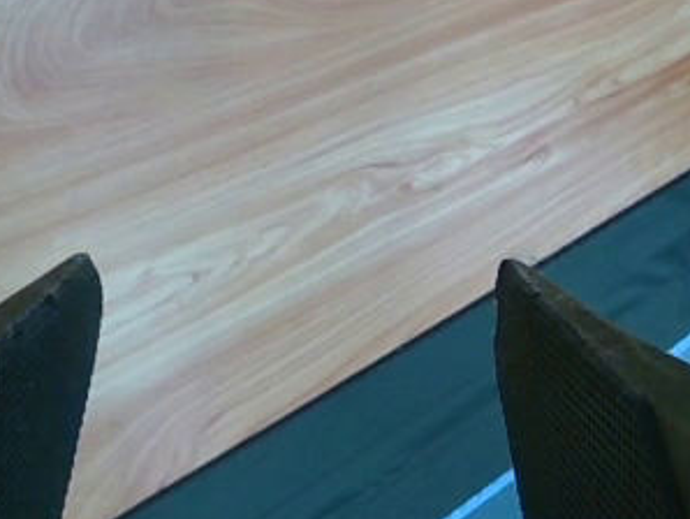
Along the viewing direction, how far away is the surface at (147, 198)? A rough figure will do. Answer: About 0.26 m.
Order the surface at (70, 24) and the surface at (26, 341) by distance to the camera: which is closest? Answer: The surface at (26, 341).
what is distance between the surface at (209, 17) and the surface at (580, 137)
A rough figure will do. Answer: About 0.20 m.
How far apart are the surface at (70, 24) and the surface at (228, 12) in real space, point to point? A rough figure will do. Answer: About 0.05 m.
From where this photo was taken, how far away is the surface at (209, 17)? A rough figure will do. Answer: About 0.24 m.
